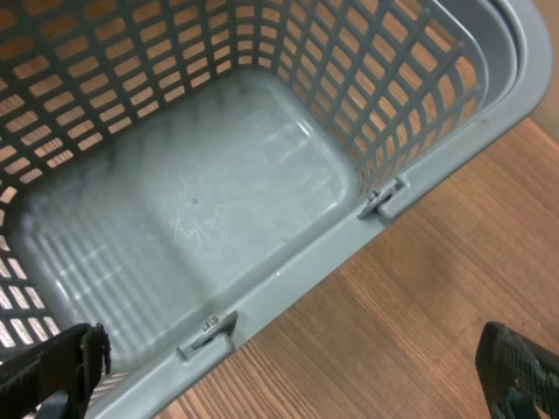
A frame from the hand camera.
the spot at pixel x=48, y=370 z-depth:
7.7 centimeters.
3D dist the spot at pixel x=278, y=179 to the spot at pixel x=554, y=111:
41.5 centimeters.
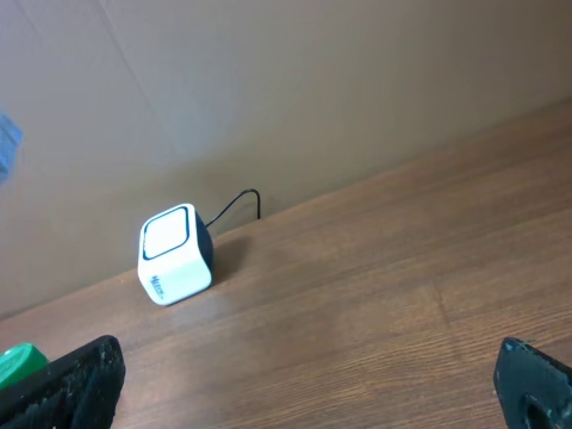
the spot at pixel x=80, y=268 z-depth:
72.9 centimeters.
3D dist the spot at pixel x=129, y=339 to the spot at pixel x=80, y=268:
29.0 centimeters.
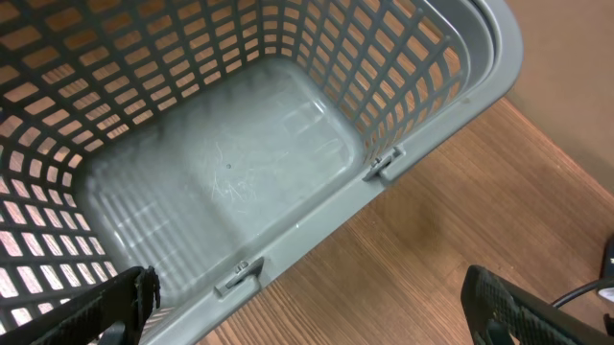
the spot at pixel x=188, y=188 z-depth:
41.8 centimeters.
3D dist the spot at pixel x=28, y=294 to the spot at pixel x=372, y=292:
36.5 centimeters.
